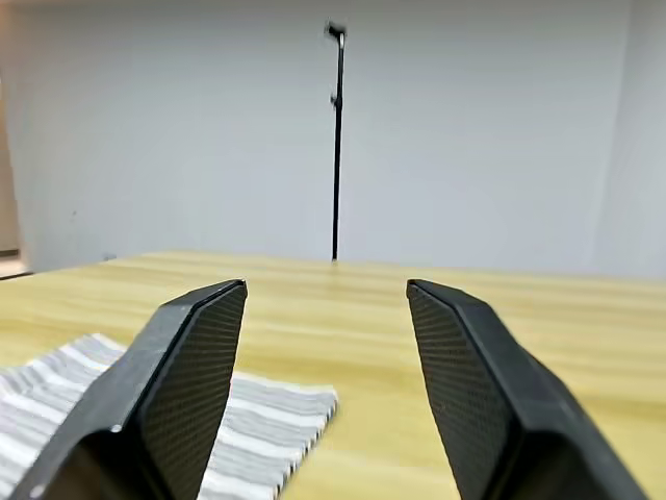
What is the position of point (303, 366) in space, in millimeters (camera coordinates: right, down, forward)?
(-30, 103, 330)

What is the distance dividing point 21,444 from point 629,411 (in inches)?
18.26

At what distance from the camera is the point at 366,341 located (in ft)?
1.275

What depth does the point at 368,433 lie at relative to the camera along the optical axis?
0.235 m

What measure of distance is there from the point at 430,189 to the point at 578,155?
71.3 centimetres

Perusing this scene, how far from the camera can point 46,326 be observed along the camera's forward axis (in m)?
0.426

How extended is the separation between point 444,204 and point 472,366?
176.8 cm

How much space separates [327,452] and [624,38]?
85.92 inches

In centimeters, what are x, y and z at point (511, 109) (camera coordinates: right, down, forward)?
(88.1, -77.6, 155.6)

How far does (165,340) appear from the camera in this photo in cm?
6.3

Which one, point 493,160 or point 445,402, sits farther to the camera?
point 493,160

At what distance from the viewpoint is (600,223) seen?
1610 millimetres

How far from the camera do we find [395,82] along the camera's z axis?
1.612 m

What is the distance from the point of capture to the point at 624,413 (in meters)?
0.252

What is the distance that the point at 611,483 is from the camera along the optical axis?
40 millimetres

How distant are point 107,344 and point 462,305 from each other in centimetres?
42.5

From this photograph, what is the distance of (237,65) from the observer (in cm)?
173.9

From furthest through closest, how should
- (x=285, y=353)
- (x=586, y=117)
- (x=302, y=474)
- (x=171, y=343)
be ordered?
(x=586, y=117) → (x=285, y=353) → (x=302, y=474) → (x=171, y=343)

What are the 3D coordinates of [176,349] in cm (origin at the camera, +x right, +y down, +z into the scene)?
(-3.0, 1.6, 6.2)

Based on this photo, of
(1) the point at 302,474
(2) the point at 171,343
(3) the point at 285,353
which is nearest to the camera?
(2) the point at 171,343

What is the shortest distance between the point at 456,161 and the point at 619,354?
1.478 m

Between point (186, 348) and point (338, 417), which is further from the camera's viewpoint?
point (338, 417)

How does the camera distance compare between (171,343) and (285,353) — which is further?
(285,353)
